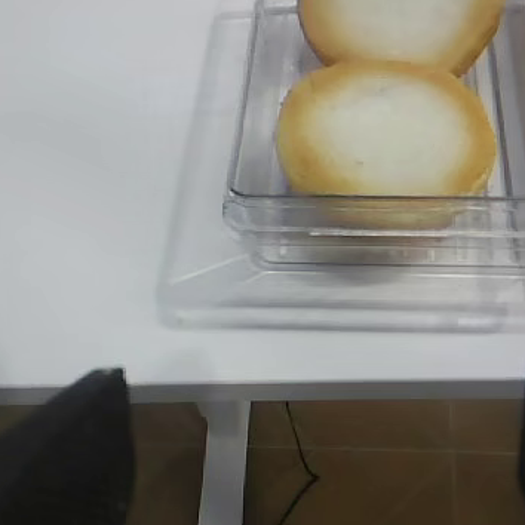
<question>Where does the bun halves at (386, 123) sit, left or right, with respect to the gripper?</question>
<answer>right</answer>
